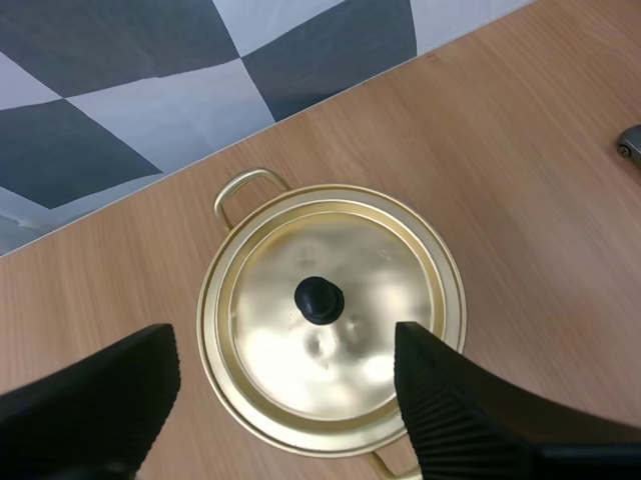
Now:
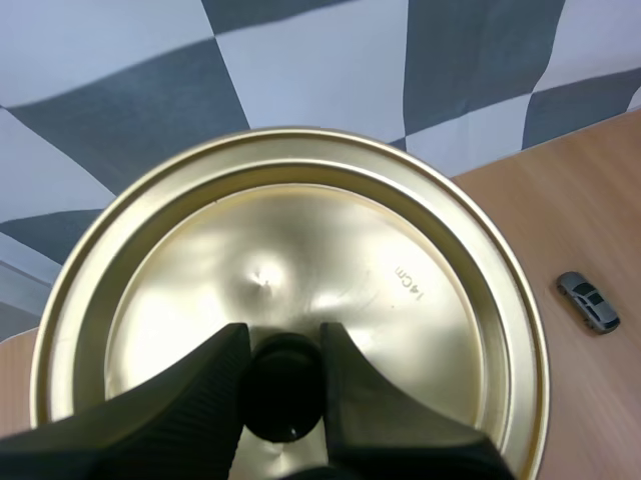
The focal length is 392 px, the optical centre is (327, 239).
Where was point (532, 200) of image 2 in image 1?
[561, 60]
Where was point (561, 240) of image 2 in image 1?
[601, 102]
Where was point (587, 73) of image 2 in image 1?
out of view
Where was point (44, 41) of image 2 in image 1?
out of view
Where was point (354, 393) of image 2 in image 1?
on the gripper
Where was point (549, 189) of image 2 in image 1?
[583, 44]
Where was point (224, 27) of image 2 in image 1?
out of view
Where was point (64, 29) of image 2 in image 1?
out of view
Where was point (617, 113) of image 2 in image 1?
out of view
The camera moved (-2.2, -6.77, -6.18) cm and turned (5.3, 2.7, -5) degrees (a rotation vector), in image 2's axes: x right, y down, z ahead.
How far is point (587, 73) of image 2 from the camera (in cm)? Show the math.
Match in image 1: out of view, so can't triangulate
Depth by eye ~ 41.6 cm
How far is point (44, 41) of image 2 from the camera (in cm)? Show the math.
Match in image 1: out of view, so can't triangulate
Depth by eye ~ 24.6 cm
